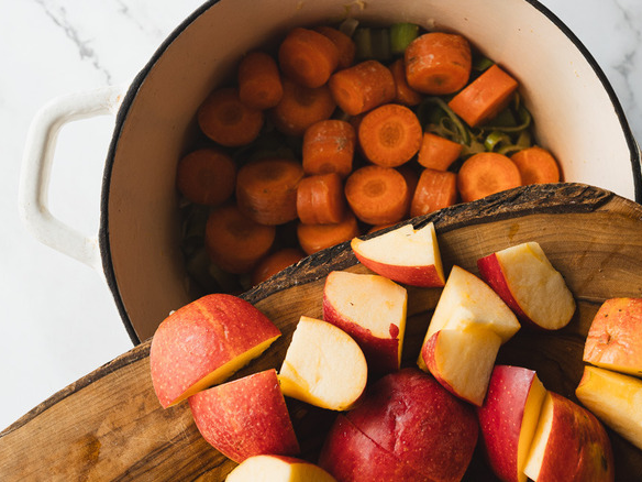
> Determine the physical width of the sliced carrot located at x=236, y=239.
3.2 cm
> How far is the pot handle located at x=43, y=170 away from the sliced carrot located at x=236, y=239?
11.3 cm
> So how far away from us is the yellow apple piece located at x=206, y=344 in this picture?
33.8 cm
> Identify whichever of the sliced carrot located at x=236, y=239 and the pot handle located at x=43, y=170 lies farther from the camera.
The sliced carrot
